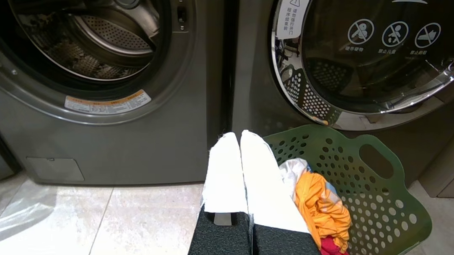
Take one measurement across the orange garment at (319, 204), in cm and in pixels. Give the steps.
Real size ≈ 26.0 cm
Opposite edges: (303, 172), (344, 251)
Size in pixels = √((344 − 303)² + (251 − 172)²) = 89 px
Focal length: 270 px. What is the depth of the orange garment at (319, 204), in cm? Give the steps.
Distance from the camera = focal length × real size ÷ size in pixels = 270 × 26.0 ÷ 89 = 78.9 cm
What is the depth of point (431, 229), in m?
0.54
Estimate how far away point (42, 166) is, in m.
0.85
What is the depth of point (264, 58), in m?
0.62
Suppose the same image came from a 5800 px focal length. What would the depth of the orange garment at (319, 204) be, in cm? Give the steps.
Distance from the camera = focal length × real size ÷ size in pixels = 5800 × 26.0 ÷ 89 = 1694.4 cm
